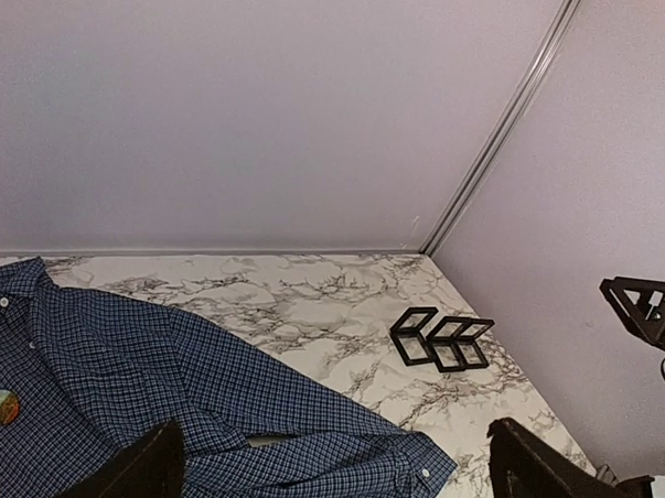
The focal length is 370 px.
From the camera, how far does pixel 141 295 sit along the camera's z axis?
0.509 metres

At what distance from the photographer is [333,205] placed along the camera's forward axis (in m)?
0.751

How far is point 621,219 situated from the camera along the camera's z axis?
0.599m

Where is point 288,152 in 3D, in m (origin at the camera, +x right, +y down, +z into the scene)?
(-0.076, -0.165, 0.622)

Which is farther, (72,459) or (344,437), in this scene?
(344,437)

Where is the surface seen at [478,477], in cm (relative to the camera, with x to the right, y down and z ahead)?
(22.6, 35.4, 47.2)

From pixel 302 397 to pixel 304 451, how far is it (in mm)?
98

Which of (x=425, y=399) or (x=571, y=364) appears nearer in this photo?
(x=425, y=399)

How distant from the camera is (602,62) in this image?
60.3 centimetres

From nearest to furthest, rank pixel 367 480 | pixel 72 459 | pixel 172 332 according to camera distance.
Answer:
1. pixel 72 459
2. pixel 367 480
3. pixel 172 332

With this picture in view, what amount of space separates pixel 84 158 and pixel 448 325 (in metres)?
0.706

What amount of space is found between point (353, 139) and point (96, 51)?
0.457 metres

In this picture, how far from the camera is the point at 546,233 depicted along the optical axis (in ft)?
2.452

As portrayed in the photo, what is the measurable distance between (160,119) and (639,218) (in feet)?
2.861

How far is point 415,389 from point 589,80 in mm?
753

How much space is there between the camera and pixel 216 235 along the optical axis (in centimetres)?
66.2

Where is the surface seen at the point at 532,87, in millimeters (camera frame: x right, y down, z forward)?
(479, -389, 750)

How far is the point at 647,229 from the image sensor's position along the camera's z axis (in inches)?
21.61

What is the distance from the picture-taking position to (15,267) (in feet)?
1.318

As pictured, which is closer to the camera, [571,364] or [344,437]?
[344,437]

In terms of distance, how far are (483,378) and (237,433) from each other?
51.0 cm

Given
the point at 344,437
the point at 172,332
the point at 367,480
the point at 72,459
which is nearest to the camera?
the point at 72,459

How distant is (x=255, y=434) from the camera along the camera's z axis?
15.91 inches
